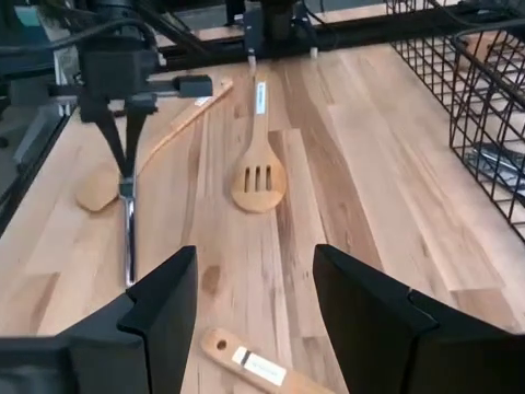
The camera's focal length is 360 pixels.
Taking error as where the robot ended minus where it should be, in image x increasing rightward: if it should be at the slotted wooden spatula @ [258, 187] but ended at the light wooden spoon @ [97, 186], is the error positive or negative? negative
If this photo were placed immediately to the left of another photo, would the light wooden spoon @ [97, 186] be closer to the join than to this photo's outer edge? no
